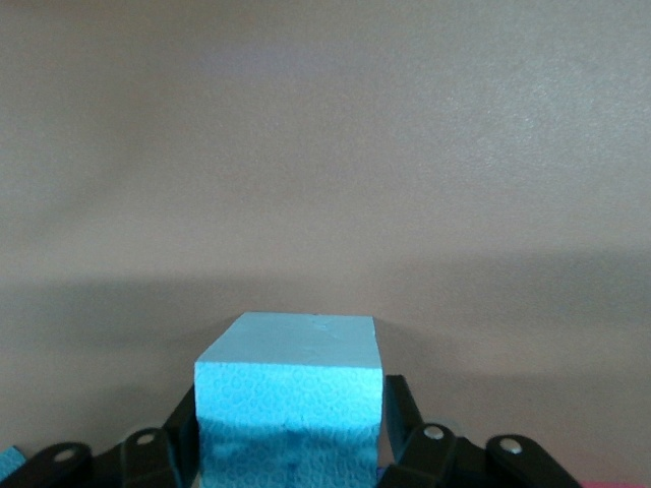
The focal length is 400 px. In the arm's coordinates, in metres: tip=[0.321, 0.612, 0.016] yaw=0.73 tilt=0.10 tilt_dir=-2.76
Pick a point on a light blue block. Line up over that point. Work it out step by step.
Light blue block: pixel (288, 385)
Where the gripper would land: (302, 388)
Error right in the image ≈ 0.003 m
Error up in the image ≈ 0.020 m
Image right, in the arm's axes = (cos(yaw), sin(yaw)) = (cos(0.73), sin(0.73)) = (0.745, 0.667)
Image up, in the arm's axes = (-sin(yaw), cos(yaw)) = (-0.667, 0.745)
Move = error right * image right + error up * image up = 0.003 * (0.745, 0.667) + 0.020 * (-0.667, 0.745) = (-0.011, 0.017) m
New position = tip + move = (0.321, 0.612) + (-0.011, 0.017) = (0.310, 0.629) m
Length of the move = sqrt((-0.011)^2 + 0.017^2) = 0.02025 m
Lined up already (within 0.02 m)? 0.02025 >= 0.02, so no
